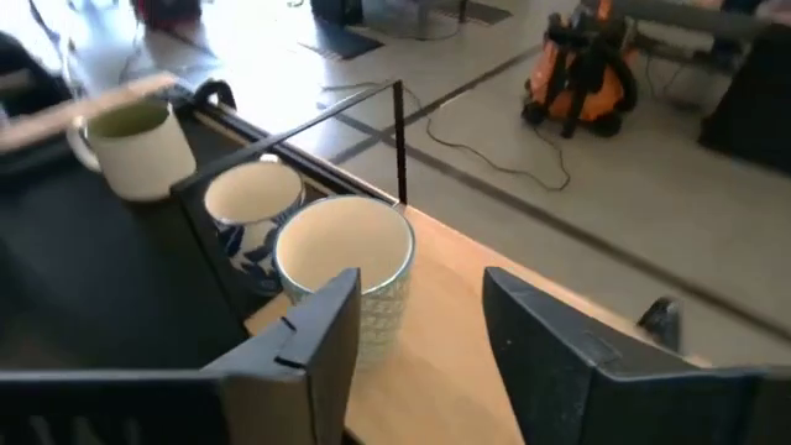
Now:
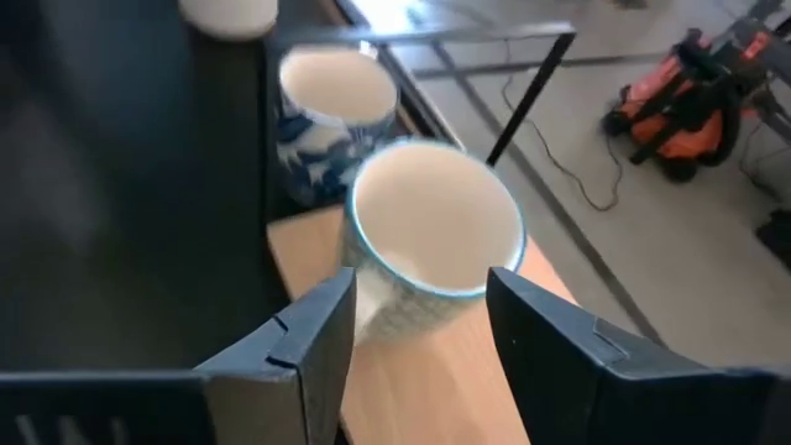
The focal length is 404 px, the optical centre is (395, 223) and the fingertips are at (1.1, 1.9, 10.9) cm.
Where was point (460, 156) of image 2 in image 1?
[349, 199]
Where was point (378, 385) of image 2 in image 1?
[373, 400]
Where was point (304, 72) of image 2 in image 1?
[224, 195]
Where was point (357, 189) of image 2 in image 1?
[279, 256]
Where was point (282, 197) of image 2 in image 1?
[248, 296]
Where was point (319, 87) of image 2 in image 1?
[240, 200]
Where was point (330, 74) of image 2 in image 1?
[244, 188]
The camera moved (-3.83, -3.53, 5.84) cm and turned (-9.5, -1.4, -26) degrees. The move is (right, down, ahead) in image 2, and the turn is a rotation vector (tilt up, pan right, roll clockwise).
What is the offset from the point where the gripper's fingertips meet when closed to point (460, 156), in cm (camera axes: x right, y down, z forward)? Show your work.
Same point in image 1: (349, 199)
Lens distortion: small
Without the rotation = (349, 199) rotated by (9.5, 1.4, 26) degrees = (388, 117)
Shift in x = 388 - 460 = -72 px
Pixels from centre = 388 - 395 = -7 px
Depth = (focal length × move right - pixels from centre × move ahead) / shift = (404 × (-3.83) - (-7) × 5.84) / (-72) = (-1547.32 - (-40.88)) / (-72) = -1506.44 / (-72) = 20.9 cm
Right of the camera = (x - centre x) × depth / focal length = (460 - 395) × 20.9 / 404 = 3.4 cm
Down from the camera = (y - centre y) × depth / focal length = (156 - 223) × 20.9 / 404 = -3.5 cm
From the fingertips = (right, down, depth) - fingertips = (3.4, -3.5, 20.9) - (1.1, 1.9, 10.9) = (2.3, -5.4, 10.0) cm
Between the fingers? no
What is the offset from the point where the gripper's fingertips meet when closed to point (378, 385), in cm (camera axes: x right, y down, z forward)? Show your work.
Same point in image 1: (373, 400)
Lens distortion: small
Without the rotation = (373, 400) rotated by (9.5, 1.4, 26) degrees = (327, 303)
Shift in y = 303 - 385 = -82 px
Pixels from centre = 303 - 223 = 80 px
Depth = (focal length × move down - pixels from centre × move ahead) / shift = (404 × (-3.53) - 80 × 5.84) / (-82) = (-1426.12 - 467.2) / (-82) = -1893.32 / (-82) = 23.1 cm
Right of the camera = (x - centre x) × depth / focal length = (378 - 395) × 23.1 / 404 = -1.0 cm
Down from the camera = (y - centre y) × depth / focal length = (385 - 223) × 23.1 / 404 = 9.3 cm
From the fingertips = (right, down, depth) - fingertips = (-1.0, 9.3, 23.1) - (1.1, 1.9, 10.9) = (-2.1, 7.4, 12.2) cm
Between the fingers? no
